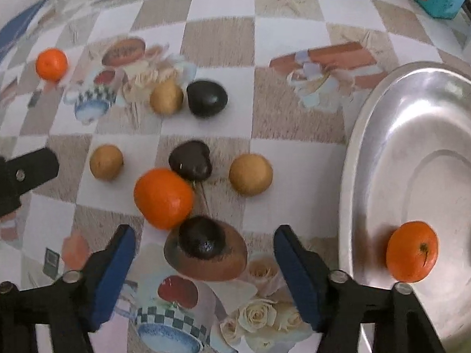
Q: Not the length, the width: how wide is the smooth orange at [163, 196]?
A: A gripper closing on the smooth orange at [163, 196] needs an opening of about 3.5 centimeters.
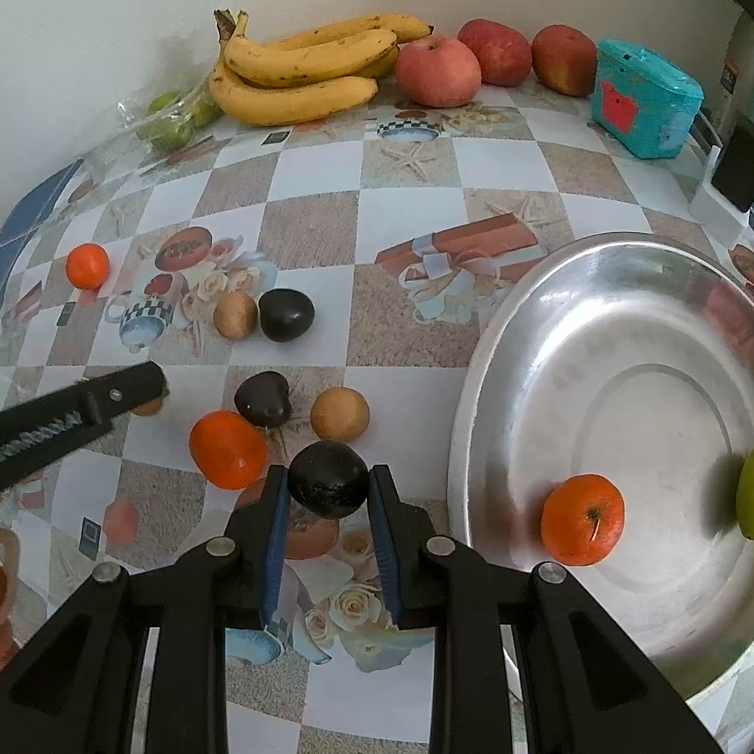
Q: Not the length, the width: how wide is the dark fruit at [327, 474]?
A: A gripper closing on the dark fruit at [327, 474] needs an opening of about 2.6 centimeters.
